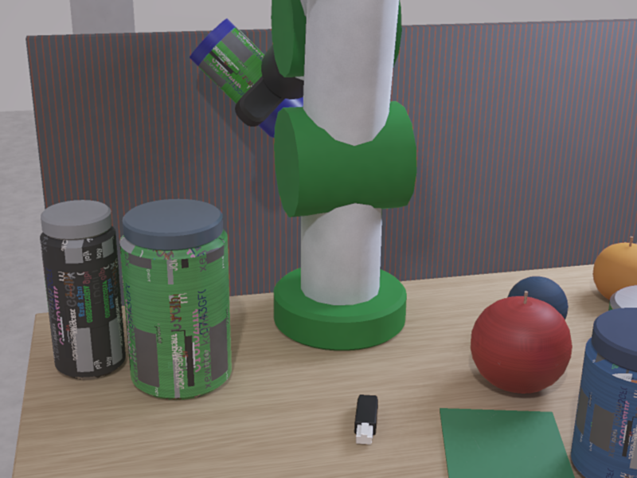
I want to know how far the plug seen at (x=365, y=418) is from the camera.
0.702 metres

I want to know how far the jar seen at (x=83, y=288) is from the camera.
0.734 metres

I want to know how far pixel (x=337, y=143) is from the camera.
0.766 metres

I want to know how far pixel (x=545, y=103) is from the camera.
1.288 metres

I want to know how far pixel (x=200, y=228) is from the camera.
0.697 metres

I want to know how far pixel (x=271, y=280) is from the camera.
1.299 metres

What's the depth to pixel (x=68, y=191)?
1.186 metres

